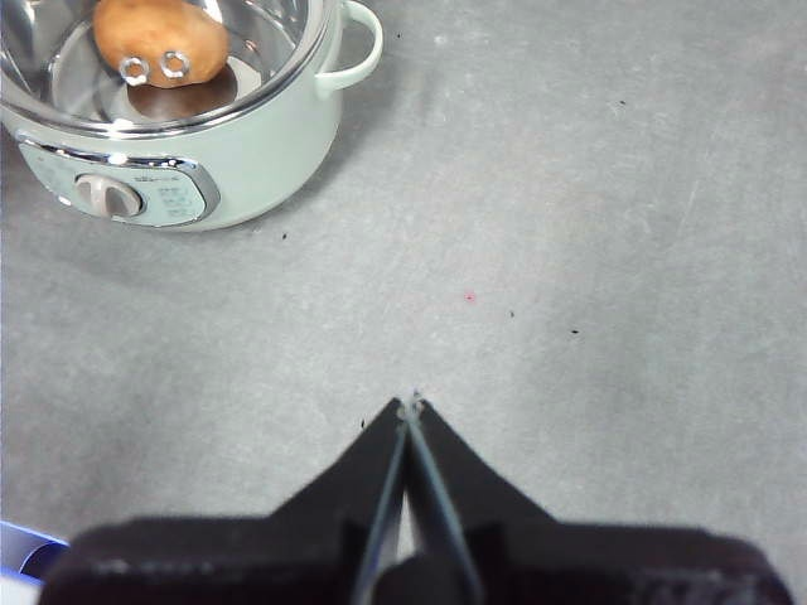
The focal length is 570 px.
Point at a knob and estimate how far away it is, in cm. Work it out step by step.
Pixel: (110, 198)
Edges: (81, 195), (139, 195)
Apparent size = 139 - 81 = 58 px
True size ≈ 3.7 cm
Distance from the camera = focal length × true size / apparent size = 570 × 3.7 / 58 = 36.4 cm
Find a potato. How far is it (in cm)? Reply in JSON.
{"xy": [144, 30], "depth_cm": 38.9}
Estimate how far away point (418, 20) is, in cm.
56.7
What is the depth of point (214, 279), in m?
0.448
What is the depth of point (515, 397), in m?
0.442
